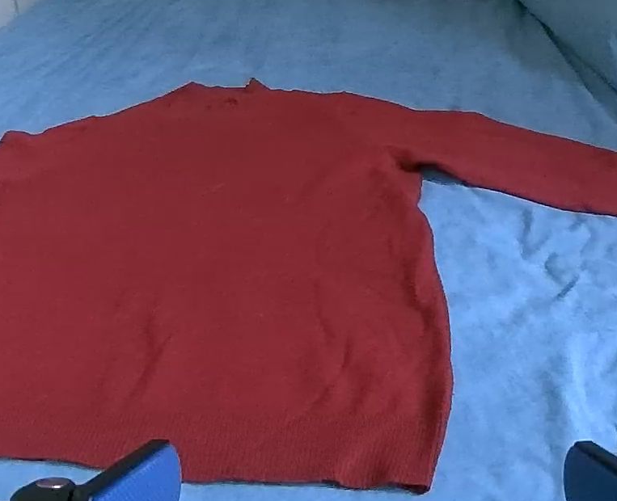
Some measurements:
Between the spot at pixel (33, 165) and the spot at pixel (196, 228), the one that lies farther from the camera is the spot at pixel (33, 165).
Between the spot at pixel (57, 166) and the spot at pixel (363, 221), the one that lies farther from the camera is the spot at pixel (57, 166).
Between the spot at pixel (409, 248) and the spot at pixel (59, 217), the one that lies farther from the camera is the spot at pixel (59, 217).
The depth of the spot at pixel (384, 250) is 482 mm.
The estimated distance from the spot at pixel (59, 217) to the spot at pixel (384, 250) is 326 mm.
